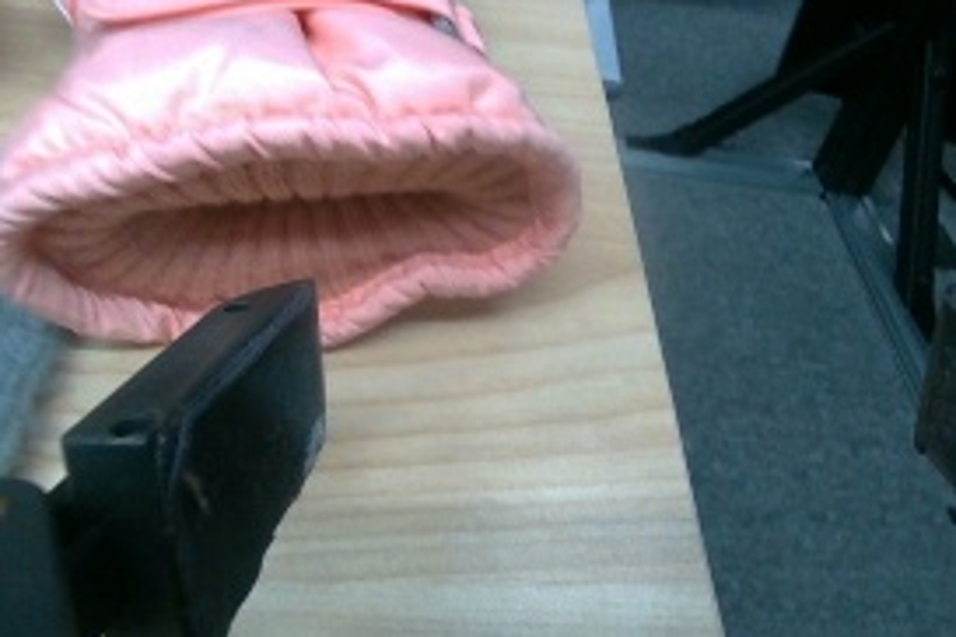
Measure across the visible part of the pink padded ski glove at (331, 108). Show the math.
Real span ≈ 7.6 cm
Opposite edges: (36, 108), (530, 108)
Span in the image = 530 - 36 = 494 px
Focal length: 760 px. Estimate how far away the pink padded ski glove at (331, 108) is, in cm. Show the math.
Distance from the camera = focal length · real span / span in the image = 760 · 7.6 / 494 = 11.7 cm
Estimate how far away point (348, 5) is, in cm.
14.1
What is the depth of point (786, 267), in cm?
116.6
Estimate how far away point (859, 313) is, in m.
1.123
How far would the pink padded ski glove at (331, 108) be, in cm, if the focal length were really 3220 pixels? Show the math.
Distance from the camera = focal length · real span / span in the image = 3220 · 7.6 / 494 = 49.5 cm
